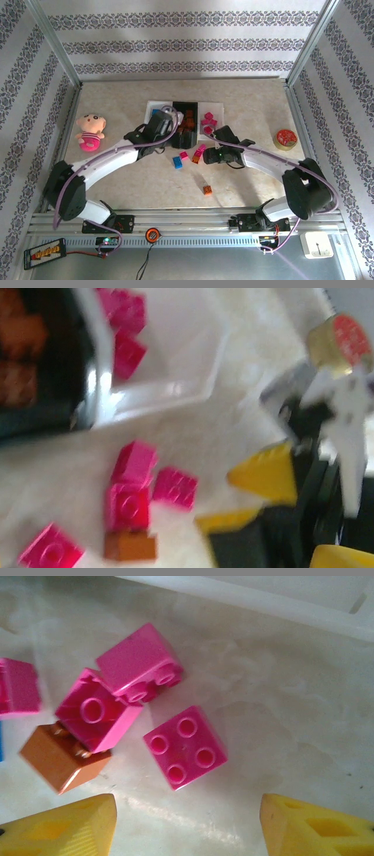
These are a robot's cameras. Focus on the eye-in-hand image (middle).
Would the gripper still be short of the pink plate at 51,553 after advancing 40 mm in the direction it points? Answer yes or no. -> Yes
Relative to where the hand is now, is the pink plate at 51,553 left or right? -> left
